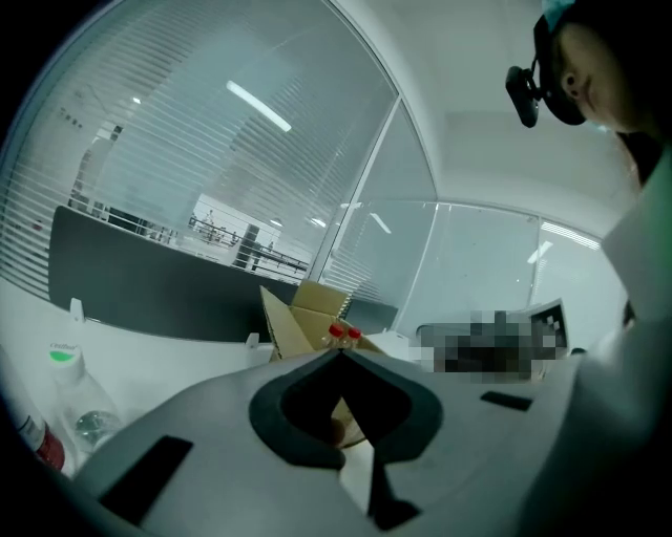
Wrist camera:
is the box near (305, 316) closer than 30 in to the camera Yes
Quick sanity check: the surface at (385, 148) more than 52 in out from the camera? No
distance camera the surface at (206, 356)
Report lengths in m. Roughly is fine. 0.33 m
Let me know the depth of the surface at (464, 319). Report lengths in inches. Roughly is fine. 48 in
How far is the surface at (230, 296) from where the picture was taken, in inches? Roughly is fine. 16 in
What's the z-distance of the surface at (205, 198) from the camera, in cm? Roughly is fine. 34 cm
